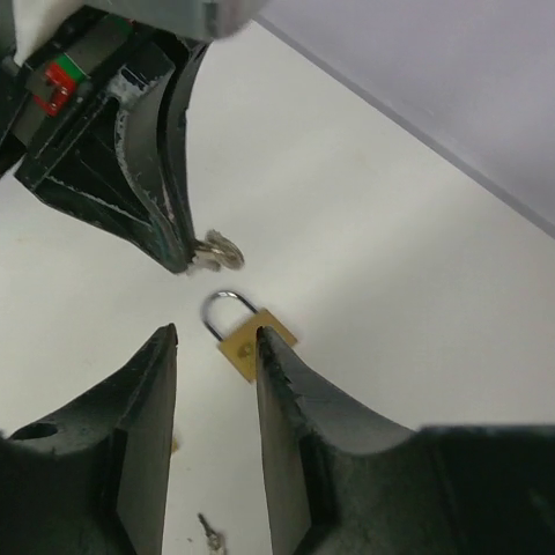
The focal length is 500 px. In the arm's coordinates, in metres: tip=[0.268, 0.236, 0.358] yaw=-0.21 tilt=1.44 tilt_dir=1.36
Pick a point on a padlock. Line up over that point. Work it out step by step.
Padlock: at (238, 346)
Going straight down, the gripper lands at: (215, 502)
Gap right in the image ≈ 0.023 m
Gap up in the image ≈ 0.144 m
Image right, in the arm's axes = (cos(yaw), sin(yaw)) = (cos(-0.21), sin(-0.21)) = (0.978, -0.208)
Image up, in the arm's axes = (-sin(yaw), cos(yaw)) = (0.208, 0.978)
Move = gap right · image right + gap up · image up = 0.023 · (0.978, -0.208) + 0.144 · (0.208, 0.978) = (0.052, 0.136) m
Goal = tip + move = (0.268, 0.236) + (0.052, 0.136) = (0.320, 0.372) m
Length of the move = √(0.052² + 0.136²) = 0.146 m
Lined up before moving (within 0.02 m)? 0.146 ≥ 0.02, so no
